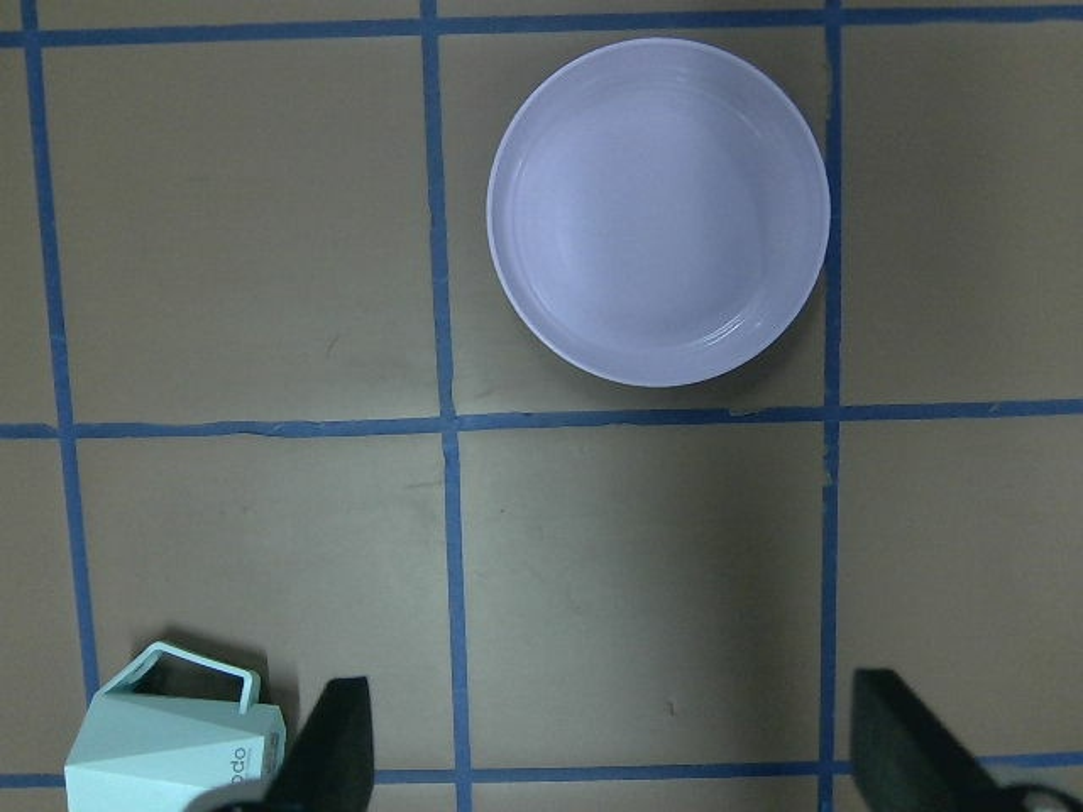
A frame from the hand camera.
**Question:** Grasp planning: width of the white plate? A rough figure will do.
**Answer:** I'd put it at 201 mm.

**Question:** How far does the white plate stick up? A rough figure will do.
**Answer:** I'd say 20 mm.

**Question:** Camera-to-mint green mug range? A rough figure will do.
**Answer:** About 452 mm from the camera.

